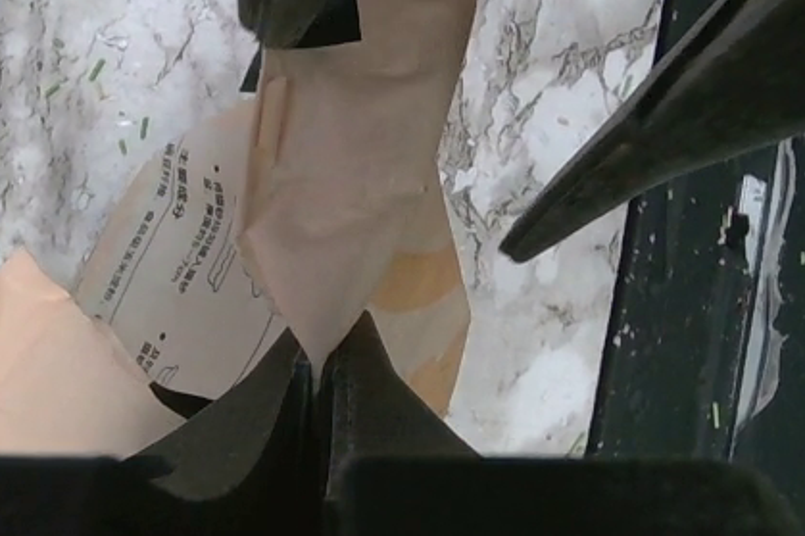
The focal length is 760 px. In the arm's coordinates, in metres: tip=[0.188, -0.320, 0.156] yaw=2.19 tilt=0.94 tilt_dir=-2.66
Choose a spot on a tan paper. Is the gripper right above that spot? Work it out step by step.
Tan paper: pixel (360, 164)
Spot straight below the gripper: (275, 302)
Offset right in the picture ≈ 0.000 m
Offset up in the picture ≈ 0.028 m
Picture right, in the arm's axes = (cos(yaw), sin(yaw)) = (cos(2.19), sin(2.19)) = (-0.580, 0.814)
Picture up, in the arm's axes = (-sin(yaw), cos(yaw)) = (-0.814, -0.580)
Move = offset right × picture right + offset up × picture up = 0.000 × (-0.580, 0.814) + 0.028 × (-0.814, -0.580) = (-0.023, -0.016) m
Goal = tip + move = (0.188, -0.320) + (-0.023, -0.016) = (0.165, -0.336) m
Length of the move = √((-0.023)² + (-0.016)²) = 0.028 m
Lined up (within 0.02 m)? 0.028 ≥ 0.02, so no
